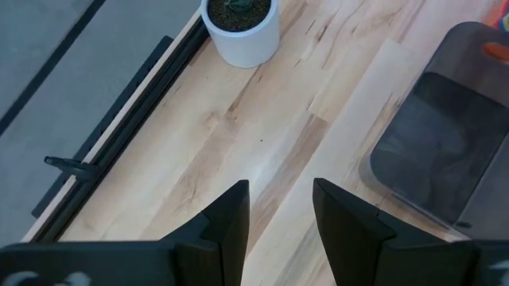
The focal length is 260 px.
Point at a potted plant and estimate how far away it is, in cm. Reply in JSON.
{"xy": [241, 21], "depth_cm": 31.2}
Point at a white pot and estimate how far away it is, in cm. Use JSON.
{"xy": [248, 47], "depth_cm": 32.9}
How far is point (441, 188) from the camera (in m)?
0.304
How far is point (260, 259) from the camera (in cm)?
31.0
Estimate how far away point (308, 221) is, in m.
0.315
